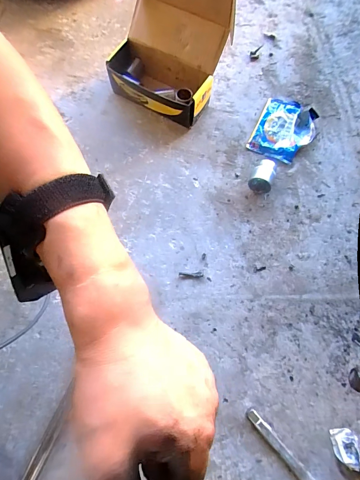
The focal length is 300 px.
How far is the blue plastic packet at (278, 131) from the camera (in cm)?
54.0
